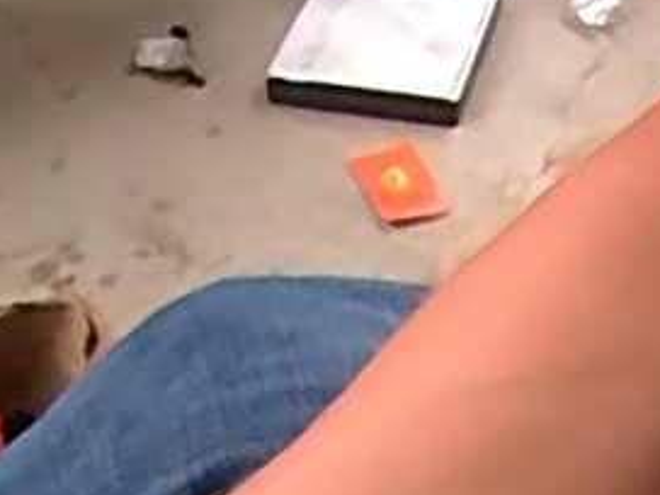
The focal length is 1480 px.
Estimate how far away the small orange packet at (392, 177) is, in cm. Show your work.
Endpoints: (376, 145), (419, 222)
Real size ≈ 6.5 cm
Size in pixels = √((419 - 376)² + (222 - 145)²) = 88 px
Depth = focal length · real size / size in pixels = 1480 · 6.5 / 88 = 109.3 cm
